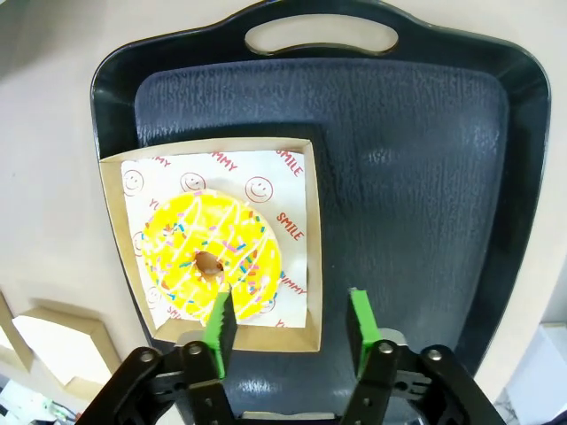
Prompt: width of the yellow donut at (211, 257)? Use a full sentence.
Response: To fit around the yellow donut at (211, 257), the fingers should spread 0.088 m.

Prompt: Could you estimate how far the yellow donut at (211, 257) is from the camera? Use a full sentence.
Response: The distance between the lens and the yellow donut at (211, 257) is 0.190 m.

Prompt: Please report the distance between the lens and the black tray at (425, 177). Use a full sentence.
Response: The distance between the lens and the black tray at (425, 177) is 0.191 m.

